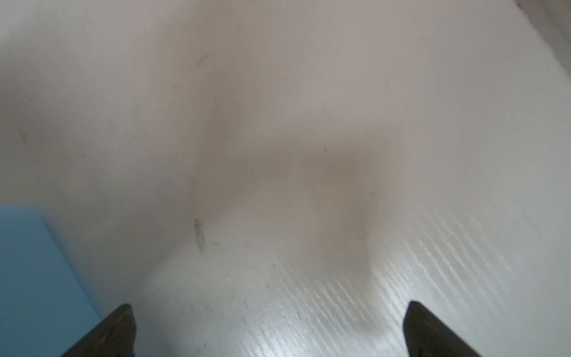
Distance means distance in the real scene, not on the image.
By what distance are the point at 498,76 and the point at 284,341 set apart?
0.477 ft

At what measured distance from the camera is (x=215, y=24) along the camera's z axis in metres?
0.12

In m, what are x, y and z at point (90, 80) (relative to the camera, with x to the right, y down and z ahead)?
(-0.096, -0.045, 0.120)

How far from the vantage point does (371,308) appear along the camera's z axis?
0.414 ft

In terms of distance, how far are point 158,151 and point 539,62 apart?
0.17 metres

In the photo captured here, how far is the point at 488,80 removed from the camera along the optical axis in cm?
12.5

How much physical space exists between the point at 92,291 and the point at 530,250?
20.1 centimetres

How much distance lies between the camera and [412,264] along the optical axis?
0.414 ft

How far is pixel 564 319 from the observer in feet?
0.42

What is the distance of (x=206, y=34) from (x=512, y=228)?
15.8 cm

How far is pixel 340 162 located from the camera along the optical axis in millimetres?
124

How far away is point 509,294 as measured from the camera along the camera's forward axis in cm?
12.7

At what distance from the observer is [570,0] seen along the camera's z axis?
0.409ft

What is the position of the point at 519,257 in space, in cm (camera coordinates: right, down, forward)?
(9.9, 3.2, 12.7)

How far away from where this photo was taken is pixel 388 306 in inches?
4.98

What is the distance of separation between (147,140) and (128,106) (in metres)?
0.02

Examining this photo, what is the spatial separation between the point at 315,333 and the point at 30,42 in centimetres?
19.2

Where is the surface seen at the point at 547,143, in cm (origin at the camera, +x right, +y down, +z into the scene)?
(11.1, -1.4, 12.6)
